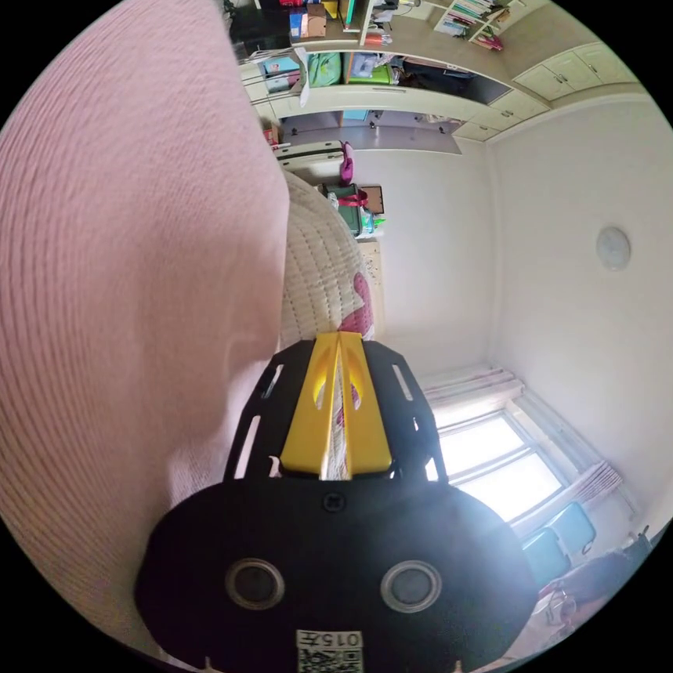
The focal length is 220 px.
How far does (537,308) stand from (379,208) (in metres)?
2.822

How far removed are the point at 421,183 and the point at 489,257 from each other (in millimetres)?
1674

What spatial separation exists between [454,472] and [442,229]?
3.464 meters

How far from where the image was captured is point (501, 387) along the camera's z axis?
289.5cm

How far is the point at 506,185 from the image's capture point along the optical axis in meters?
2.351

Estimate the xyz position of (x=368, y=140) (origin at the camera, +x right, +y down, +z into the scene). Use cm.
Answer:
(43.5, -273.8, 232.3)

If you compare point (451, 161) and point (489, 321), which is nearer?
point (451, 161)

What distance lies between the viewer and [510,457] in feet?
7.034

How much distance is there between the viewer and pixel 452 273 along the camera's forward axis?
3153 millimetres

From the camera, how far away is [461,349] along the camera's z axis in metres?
3.608

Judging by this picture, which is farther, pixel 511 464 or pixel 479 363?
pixel 479 363

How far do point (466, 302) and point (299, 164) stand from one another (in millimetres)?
3243

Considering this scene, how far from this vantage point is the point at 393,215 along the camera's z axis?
9.333 ft

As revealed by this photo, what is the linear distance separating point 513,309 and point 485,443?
2205 millimetres

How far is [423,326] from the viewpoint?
3474mm

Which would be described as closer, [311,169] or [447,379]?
[311,169]

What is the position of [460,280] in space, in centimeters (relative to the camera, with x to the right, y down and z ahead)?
(202.5, -91.6, 319.0)

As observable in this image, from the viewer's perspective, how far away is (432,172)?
8.352ft

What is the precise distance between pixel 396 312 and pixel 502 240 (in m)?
2.301

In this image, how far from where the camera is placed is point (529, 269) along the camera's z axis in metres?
2.469

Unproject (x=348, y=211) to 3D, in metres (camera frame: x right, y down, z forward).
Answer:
(0.135, -1.508, 2.395)
